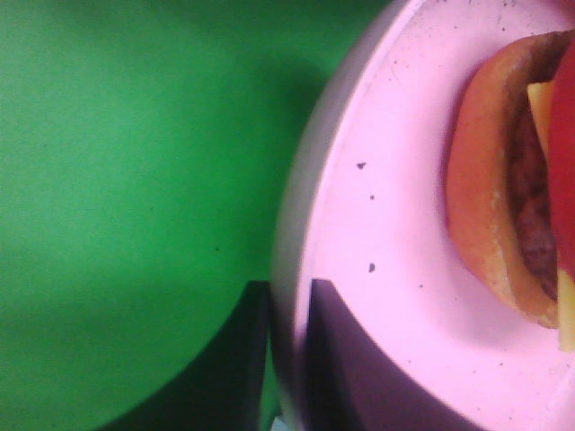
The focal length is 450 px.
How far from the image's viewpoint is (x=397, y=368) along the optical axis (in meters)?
0.081

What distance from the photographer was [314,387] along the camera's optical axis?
0.329 ft

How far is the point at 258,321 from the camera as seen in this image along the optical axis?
9.5cm

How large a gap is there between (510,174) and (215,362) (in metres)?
0.114

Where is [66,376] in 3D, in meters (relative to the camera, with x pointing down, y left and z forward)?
(0.072, 0.089, 0.183)

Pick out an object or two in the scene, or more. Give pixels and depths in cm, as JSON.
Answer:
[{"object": "bun", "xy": [485, 189], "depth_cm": 14.7}]

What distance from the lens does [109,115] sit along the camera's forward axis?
0.178m

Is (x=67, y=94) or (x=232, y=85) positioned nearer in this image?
(x=67, y=94)

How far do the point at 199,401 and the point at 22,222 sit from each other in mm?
131

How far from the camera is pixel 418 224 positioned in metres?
0.156

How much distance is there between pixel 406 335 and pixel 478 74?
0.305ft

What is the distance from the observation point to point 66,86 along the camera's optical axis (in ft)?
0.549

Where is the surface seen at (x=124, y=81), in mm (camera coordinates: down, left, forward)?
(-47, 65, 181)

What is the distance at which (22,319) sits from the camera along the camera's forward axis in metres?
0.169

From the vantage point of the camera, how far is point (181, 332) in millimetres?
215

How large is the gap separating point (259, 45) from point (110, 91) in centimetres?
7.8

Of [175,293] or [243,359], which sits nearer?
[243,359]
